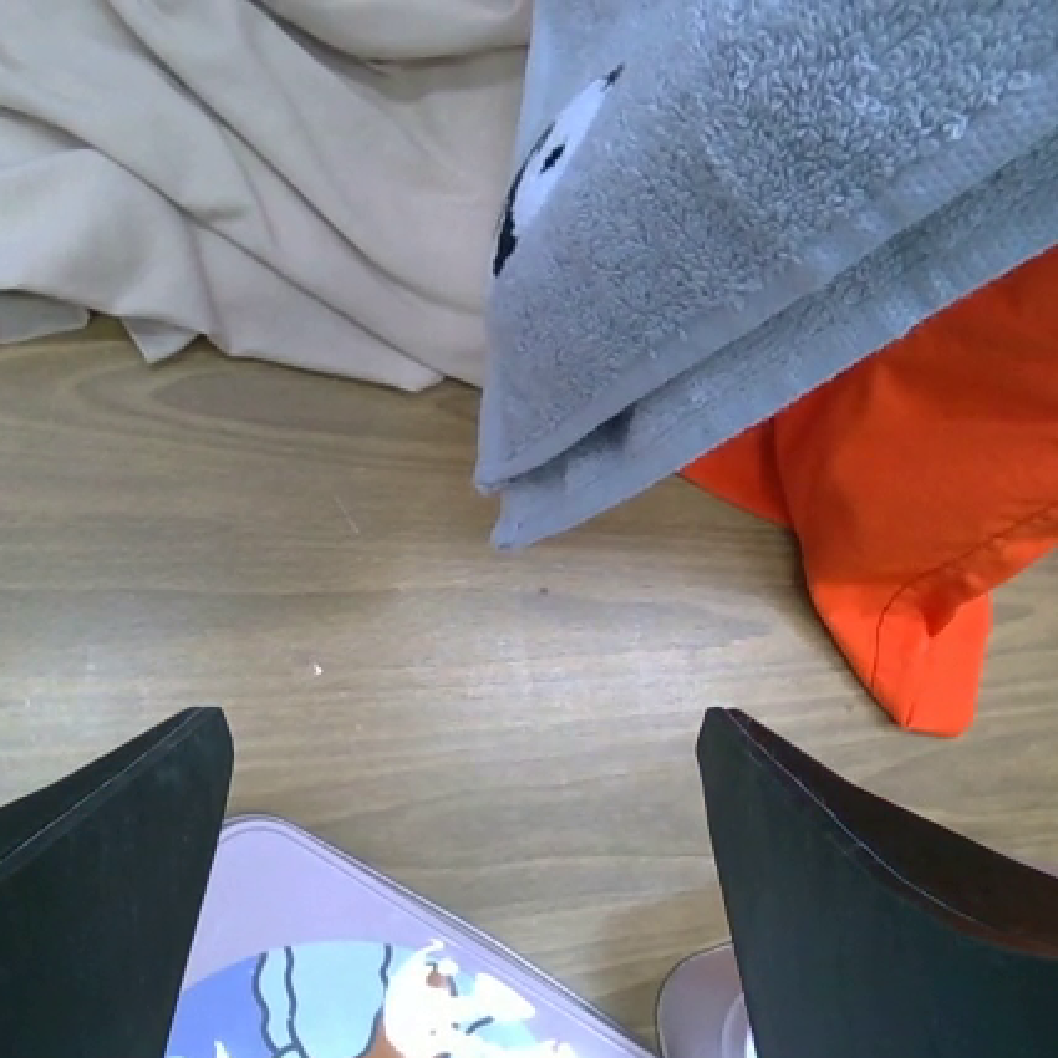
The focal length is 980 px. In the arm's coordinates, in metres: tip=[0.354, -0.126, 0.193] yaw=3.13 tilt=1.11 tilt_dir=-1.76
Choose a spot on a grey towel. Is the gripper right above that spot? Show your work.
Grey towel: pixel (758, 187)
Spot straight below the gripper: (303, 776)
Offset right in the image: about 0.025 m
Offset up in the image: about 0.067 m
Image right, in the arm's axes = (cos(yaw), sin(yaw)) = (cos(3.13), sin(3.13)) = (-1.000, 0.012)
Image up, in the arm's axes = (-sin(yaw), cos(yaw)) = (-0.012, -1.000)
Move = offset right * image right + offset up * image up = 0.025 * (-1.000, 0.012) + 0.067 * (-0.012, -1.000) = (-0.026, -0.067) m
Goal = tip + move = (0.354, -0.126) + (-0.026, -0.067) = (0.328, -0.193) m
Distance to move = sqrt((-0.026)^2 + (-0.067)^2) = 0.072 m
Lined up (within 0.02 m)? 0.072 >= 0.02, so no
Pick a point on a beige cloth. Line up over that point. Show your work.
Beige cloth: pixel (272, 180)
Spot straight below the gripper: (303, 776)
Offset right in the image: about -0.021 m
Offset up in the image: about 0.192 m
Image right, in the arm's axes = (cos(yaw), sin(yaw)) = (cos(3.13), sin(3.13)) = (-1.000, 0.012)
Image up, in the arm's axes = (-sin(yaw), cos(yaw)) = (-0.012, -1.000)
Move = offset right * image right + offset up * image up = -0.021 * (-1.000, 0.012) + 0.192 * (-0.012, -1.000) = (0.019, -0.192) m
Goal = tip + move = (0.354, -0.126) + (0.019, -0.192) = (0.373, -0.318) m
Distance to move = sqrt(0.019^2 + (-0.192)^2) = 0.193 m
Lined up to begin with (within 0.02 m)? 0.193 >= 0.02, so no
